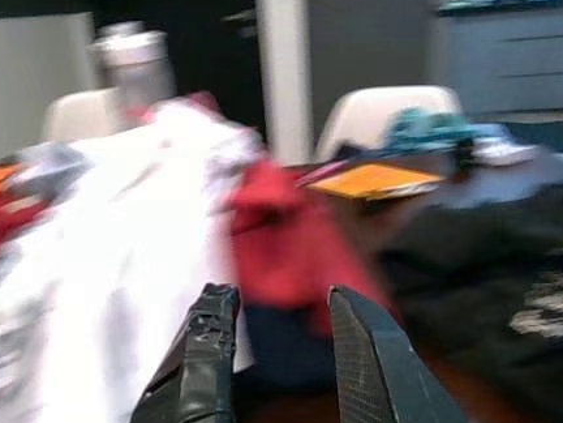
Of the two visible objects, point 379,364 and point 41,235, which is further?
point 41,235

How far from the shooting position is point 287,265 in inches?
11.51

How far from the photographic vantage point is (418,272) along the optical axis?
1.234 ft

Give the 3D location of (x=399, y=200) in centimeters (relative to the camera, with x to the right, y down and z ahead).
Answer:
(14.4, -1.4, 67.2)

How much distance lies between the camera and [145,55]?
1.790 ft

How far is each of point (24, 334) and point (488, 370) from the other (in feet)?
0.830

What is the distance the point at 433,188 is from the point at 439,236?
1.093ft

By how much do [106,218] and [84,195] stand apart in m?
0.035

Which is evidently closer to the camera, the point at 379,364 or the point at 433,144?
the point at 379,364

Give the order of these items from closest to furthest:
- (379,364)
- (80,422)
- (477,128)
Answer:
(379,364)
(80,422)
(477,128)

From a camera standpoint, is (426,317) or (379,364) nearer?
(379,364)

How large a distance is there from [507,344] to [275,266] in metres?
0.145

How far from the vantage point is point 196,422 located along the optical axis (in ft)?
0.229

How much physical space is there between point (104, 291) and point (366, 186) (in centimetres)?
51.0

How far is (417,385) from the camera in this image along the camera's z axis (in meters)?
0.077

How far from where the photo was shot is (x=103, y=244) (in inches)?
10.39

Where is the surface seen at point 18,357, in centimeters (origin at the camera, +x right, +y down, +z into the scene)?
(-11.6, 6.4, 22.0)

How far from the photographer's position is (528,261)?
378mm

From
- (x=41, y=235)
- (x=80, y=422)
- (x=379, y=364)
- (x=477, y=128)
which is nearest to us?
(x=379, y=364)

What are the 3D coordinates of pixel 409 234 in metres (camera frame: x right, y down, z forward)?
(0.092, 0.017, 0.392)

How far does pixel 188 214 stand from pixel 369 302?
0.654ft

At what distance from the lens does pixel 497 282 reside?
1.233 ft

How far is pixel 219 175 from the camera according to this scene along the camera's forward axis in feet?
1.115
